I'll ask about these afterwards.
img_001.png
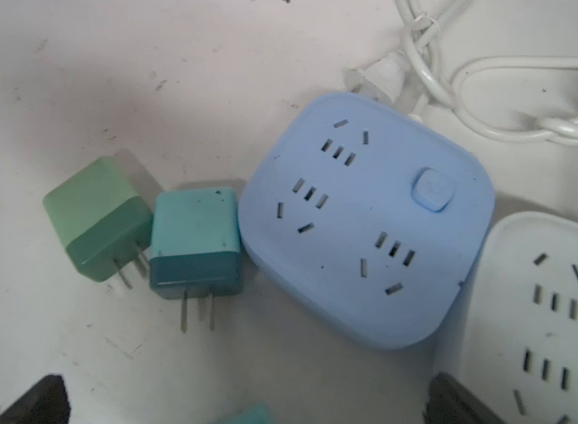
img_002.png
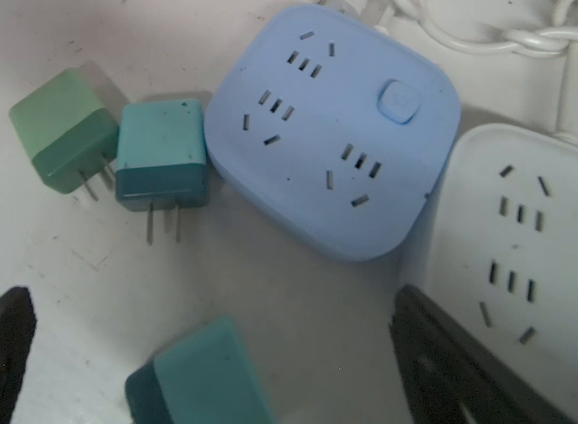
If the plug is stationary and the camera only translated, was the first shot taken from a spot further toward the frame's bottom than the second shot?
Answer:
no
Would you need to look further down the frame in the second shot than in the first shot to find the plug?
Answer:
no
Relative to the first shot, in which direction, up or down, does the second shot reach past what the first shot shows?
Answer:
down
